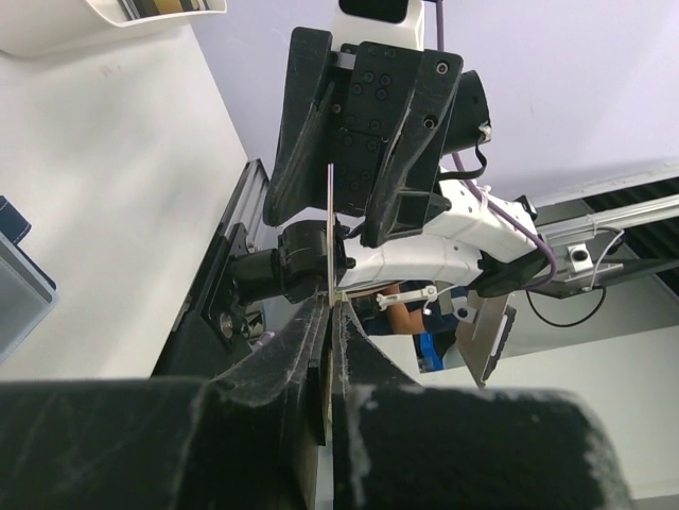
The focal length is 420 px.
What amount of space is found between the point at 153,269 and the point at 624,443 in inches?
113.10

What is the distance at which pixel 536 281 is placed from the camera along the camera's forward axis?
23.54 inches

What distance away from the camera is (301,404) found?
6.1cm

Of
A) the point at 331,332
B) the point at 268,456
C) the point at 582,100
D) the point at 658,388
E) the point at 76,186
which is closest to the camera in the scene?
the point at 268,456

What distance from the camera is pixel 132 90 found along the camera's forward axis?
1.326 ft

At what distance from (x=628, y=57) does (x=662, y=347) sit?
264.4cm

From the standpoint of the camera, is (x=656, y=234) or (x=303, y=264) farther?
(x=656, y=234)

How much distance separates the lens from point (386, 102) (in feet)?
0.769

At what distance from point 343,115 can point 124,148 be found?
9.30 inches

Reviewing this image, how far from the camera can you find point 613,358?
268.0 cm

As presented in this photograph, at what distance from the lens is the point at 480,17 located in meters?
0.674

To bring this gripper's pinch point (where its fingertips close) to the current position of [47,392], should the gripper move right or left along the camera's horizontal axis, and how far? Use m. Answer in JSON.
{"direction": "left", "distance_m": 0.020}

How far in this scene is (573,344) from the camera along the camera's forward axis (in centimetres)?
283.5

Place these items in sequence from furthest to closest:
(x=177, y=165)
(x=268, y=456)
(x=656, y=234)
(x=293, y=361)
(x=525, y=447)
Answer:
(x=656, y=234)
(x=177, y=165)
(x=293, y=361)
(x=268, y=456)
(x=525, y=447)

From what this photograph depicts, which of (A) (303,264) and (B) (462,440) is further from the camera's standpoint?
(A) (303,264)

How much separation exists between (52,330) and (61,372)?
0.026m

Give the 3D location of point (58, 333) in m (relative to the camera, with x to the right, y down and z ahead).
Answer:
(-0.180, 0.047, 0.259)

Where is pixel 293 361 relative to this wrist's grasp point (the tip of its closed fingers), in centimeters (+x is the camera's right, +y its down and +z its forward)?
(-0.6, 0.5, -6.3)

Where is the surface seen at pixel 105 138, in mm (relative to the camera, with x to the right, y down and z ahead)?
(-202, -102, 349)

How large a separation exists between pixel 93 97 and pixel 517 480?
415 millimetres

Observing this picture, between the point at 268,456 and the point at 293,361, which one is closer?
the point at 268,456

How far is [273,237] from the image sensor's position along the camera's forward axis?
0.751 m

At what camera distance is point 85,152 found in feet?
1.050

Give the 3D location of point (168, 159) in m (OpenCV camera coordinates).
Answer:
(-0.189, -0.107, 0.445)

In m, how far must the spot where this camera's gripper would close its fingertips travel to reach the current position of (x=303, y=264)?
0.330

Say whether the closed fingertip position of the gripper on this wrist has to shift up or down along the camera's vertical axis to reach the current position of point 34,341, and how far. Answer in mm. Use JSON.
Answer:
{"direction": "down", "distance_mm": 32}

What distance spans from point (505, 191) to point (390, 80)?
0.759 metres
